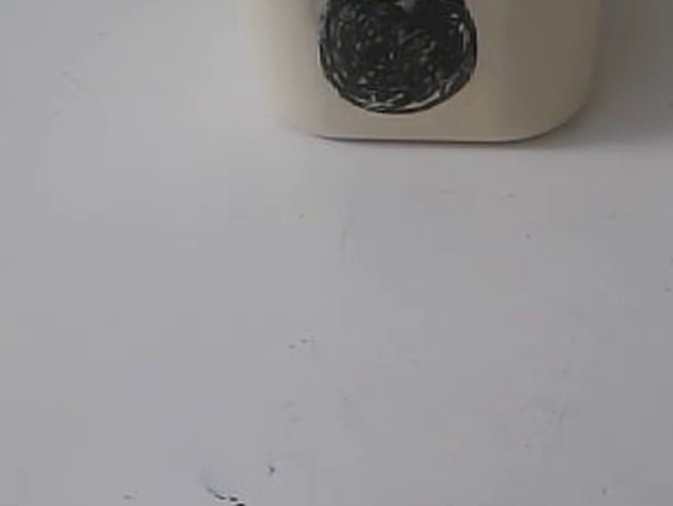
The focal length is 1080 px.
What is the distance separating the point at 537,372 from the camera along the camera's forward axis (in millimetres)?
365

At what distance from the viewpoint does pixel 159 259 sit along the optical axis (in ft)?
1.447

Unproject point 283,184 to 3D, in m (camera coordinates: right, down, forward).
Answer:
(-0.023, -0.030, 0.482)

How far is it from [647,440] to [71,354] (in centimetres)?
20.1

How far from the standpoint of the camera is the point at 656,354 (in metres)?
0.368

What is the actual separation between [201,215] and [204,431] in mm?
133

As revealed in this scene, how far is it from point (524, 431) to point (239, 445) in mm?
91

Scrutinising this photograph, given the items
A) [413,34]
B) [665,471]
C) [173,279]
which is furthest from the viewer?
[413,34]

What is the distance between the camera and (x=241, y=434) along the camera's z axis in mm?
353

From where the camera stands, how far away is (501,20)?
1.478ft

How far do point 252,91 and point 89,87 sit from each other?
8.2cm

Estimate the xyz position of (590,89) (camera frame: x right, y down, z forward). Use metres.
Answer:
(0.119, -0.077, 0.504)

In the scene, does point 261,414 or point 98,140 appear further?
point 98,140

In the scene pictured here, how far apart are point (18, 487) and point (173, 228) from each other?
14.4 centimetres

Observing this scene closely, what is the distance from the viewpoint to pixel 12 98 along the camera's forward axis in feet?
1.862

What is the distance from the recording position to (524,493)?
0.319 meters

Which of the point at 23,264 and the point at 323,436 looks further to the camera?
the point at 23,264

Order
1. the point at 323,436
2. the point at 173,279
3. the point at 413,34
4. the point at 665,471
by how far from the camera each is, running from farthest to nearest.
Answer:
the point at 413,34
the point at 173,279
the point at 323,436
the point at 665,471

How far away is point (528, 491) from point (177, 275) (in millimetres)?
174

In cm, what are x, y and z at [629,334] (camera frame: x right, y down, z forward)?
(10.4, 2.9, 37.8)

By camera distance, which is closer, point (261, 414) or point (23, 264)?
point (261, 414)

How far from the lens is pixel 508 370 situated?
1.207 ft

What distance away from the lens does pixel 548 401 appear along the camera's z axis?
13.88 inches
